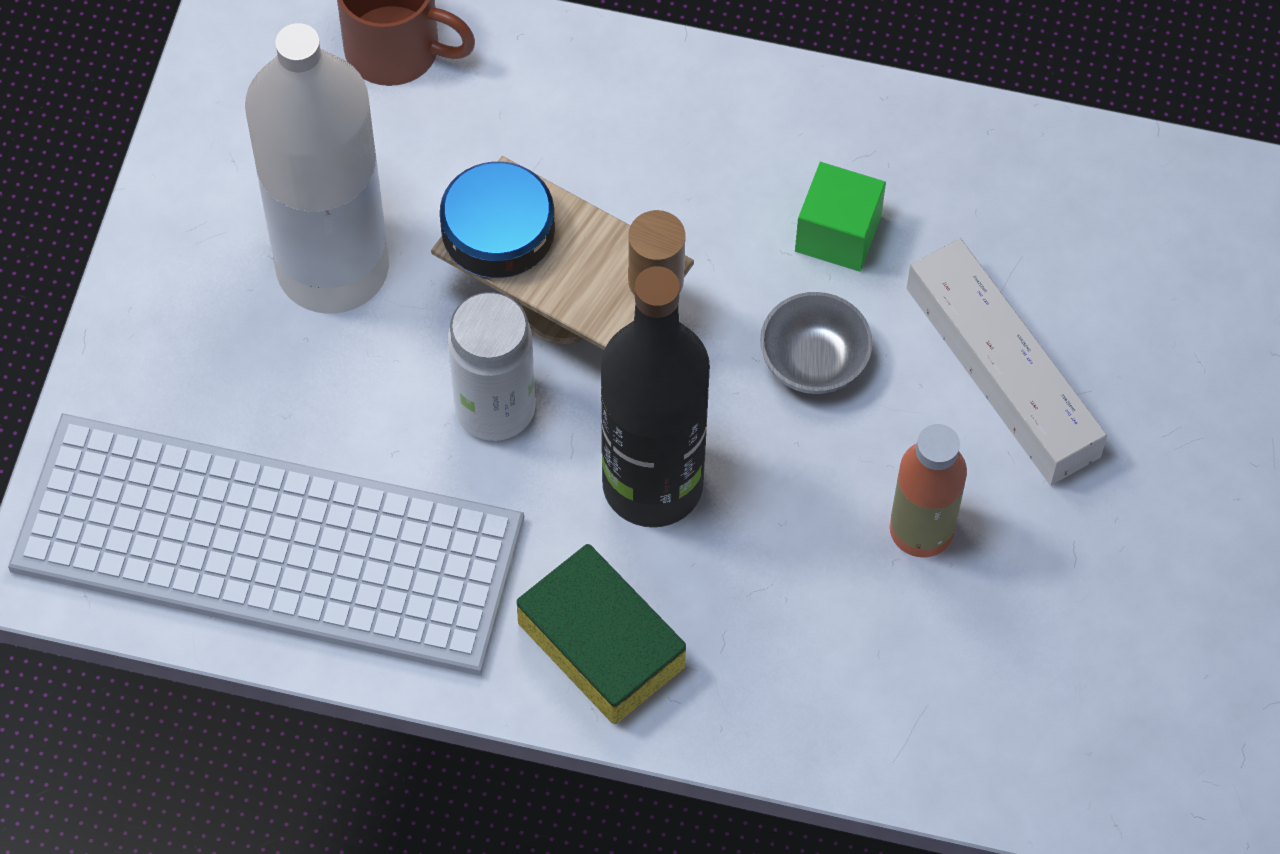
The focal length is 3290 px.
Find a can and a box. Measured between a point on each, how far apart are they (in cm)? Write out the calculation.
Can: at (497, 219), depth ≈ 243.2 cm
Box: at (1006, 361), depth ≈ 246.8 cm
Difference in the image plane ≈ 39.4 cm
Depth difference = 246.8 − 243.2 = 3.6 cm
Distance = √(difference in the image plane² + depth difference²) = √(39.4² + 3.6²) = 39.6 cm
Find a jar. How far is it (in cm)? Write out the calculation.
Location: (492, 366)
Edge pixels: (450, 368), (533, 364)
Span in the image = √((533 − 450)² + (368 − 364)²) = 83 px
Actual span ≈ 6.0 cm
Distance from the camera = focal length × actual span / span in the image = 3290 × 6.0 / 83 = 237.8 cm
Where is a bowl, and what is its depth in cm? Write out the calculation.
Location: (816, 342)
Edge pixels: (760, 343), (871, 343)
Span in the image = 871 − 760 = 111 px
Actual span ≈ 8.4 cm
Distance from the camera = focal length × actual span / span in the image = 3290 × 8.4 / 111 = 249.0 cm
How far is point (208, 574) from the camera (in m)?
2.413
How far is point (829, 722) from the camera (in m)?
2.379
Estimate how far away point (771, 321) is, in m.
2.499
